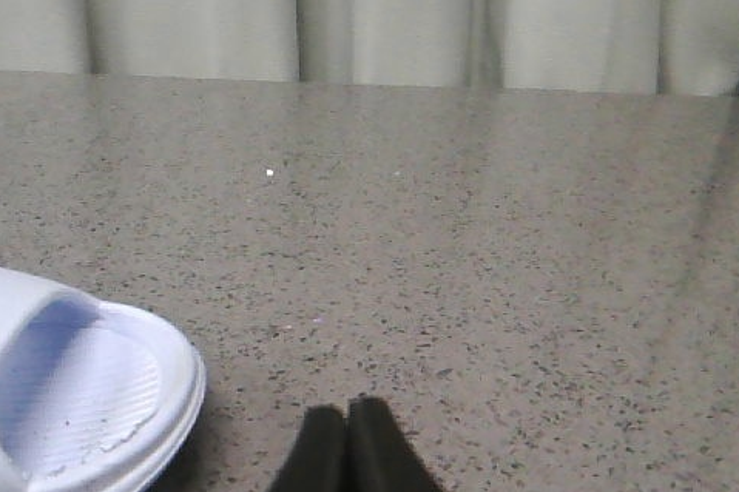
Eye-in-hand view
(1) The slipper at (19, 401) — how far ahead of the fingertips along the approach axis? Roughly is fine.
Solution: 8 centimetres.
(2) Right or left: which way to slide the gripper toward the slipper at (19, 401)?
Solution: Left.
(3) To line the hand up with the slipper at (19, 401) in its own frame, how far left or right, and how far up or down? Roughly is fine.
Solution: Left by 9 centimetres and down by 4 centimetres.
